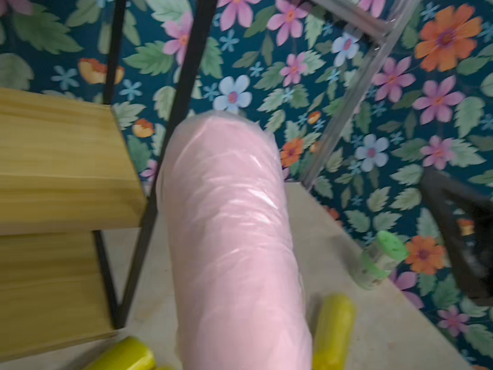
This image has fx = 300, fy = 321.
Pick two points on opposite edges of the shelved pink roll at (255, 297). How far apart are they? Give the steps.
Real span ~ 3.6 cm
Edges: (176, 306), (302, 292)
Apparent span = sqrt((302 - 176)**2 + (306 - 292)**2) = 127 px
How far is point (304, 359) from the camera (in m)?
0.079
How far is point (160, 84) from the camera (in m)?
0.531
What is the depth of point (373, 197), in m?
0.809
